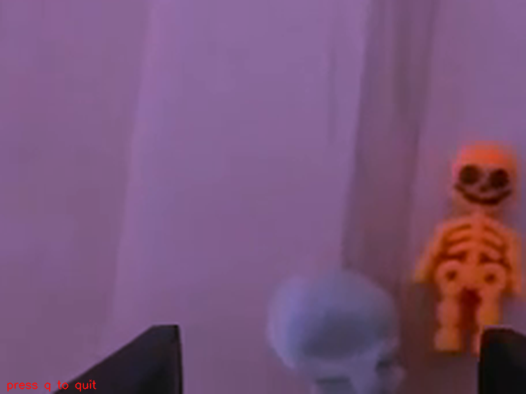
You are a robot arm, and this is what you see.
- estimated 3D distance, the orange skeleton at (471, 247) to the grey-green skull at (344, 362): 2.8 centimeters
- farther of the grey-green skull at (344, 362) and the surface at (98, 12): the surface at (98, 12)
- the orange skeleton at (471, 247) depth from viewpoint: 12.1 centimeters
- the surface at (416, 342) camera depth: 13.2 centimeters
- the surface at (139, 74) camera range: 14.9 centimeters
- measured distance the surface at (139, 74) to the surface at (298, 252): 4.8 centimeters
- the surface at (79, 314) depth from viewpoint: 14.8 centimeters
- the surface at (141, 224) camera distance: 14.7 centimeters
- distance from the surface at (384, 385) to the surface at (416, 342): 1.3 centimeters
